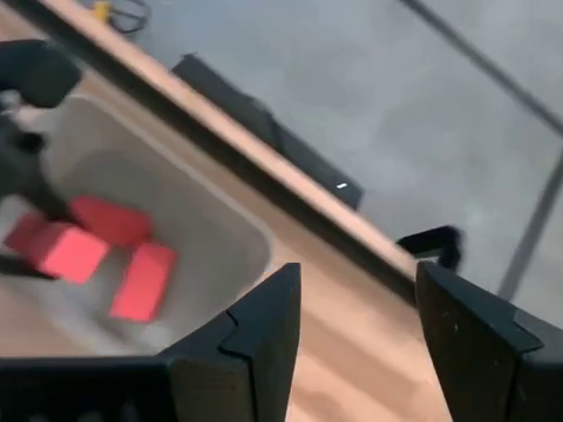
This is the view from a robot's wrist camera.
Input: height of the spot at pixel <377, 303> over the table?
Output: 0.0 in
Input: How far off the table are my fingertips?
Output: 10.4 in
